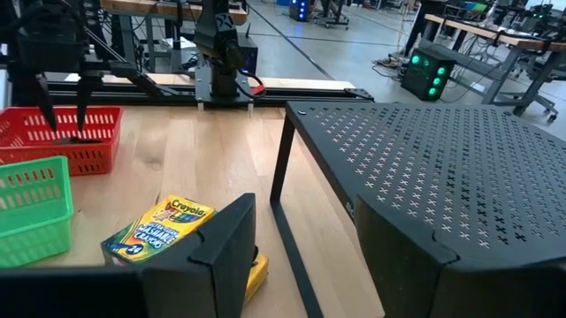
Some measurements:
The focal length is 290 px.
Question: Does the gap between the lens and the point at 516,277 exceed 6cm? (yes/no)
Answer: No

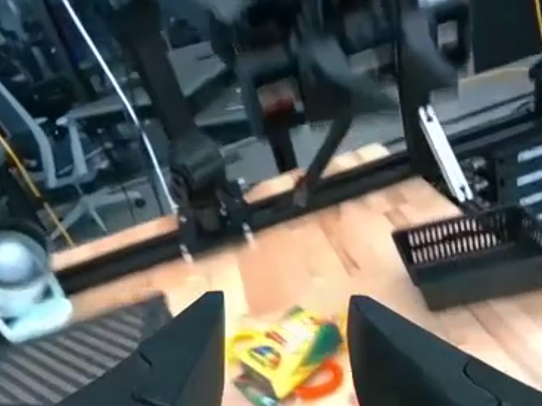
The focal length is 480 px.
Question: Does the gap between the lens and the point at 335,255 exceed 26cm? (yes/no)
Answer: Yes

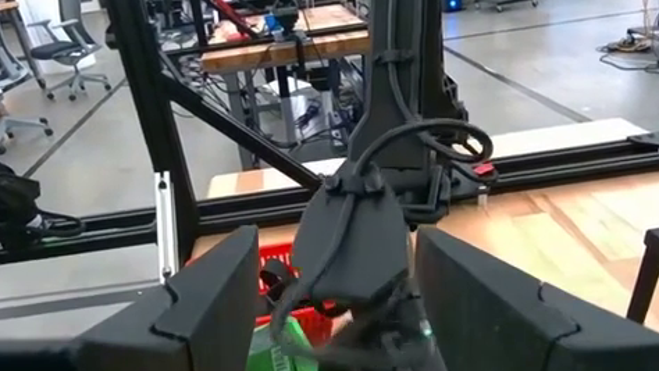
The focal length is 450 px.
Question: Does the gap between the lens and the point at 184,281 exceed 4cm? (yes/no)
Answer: Yes

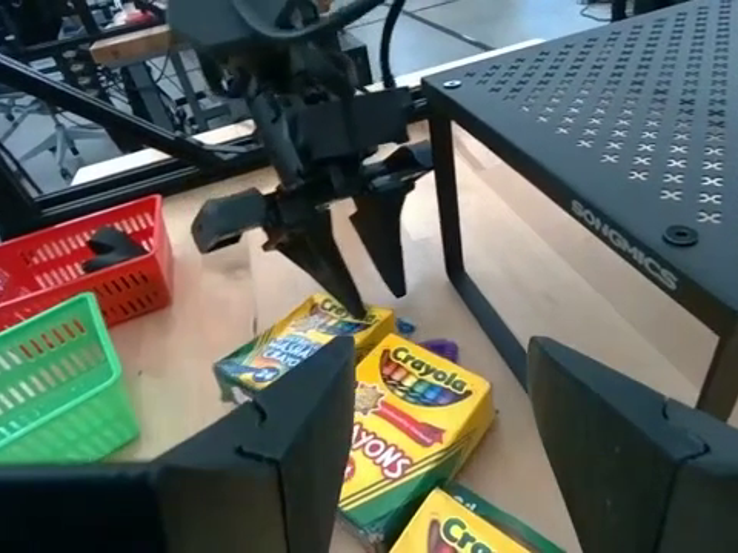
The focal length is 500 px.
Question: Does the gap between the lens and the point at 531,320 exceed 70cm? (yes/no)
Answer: No

